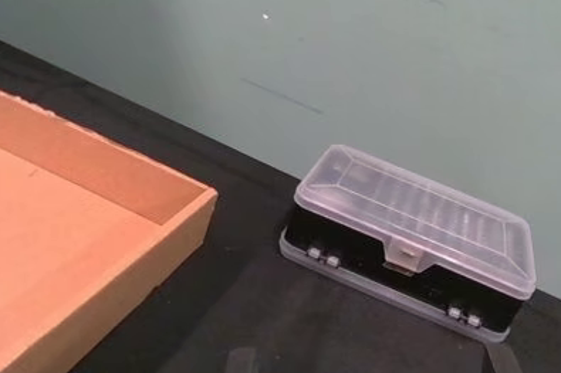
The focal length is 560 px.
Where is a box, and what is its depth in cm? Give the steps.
Pixel: (429, 248)
Endpoints: (296, 193), (532, 292)
Span in pixels = √((532 - 296)² + (292 - 193)²) = 256 px
Physical span ≈ 15.1 cm
Distance from the camera = focal length · physical span / span in pixels = 560 · 15.1 / 256 = 33.0 cm
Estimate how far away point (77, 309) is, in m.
0.223
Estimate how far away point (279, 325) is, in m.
0.309
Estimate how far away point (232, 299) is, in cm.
31.5
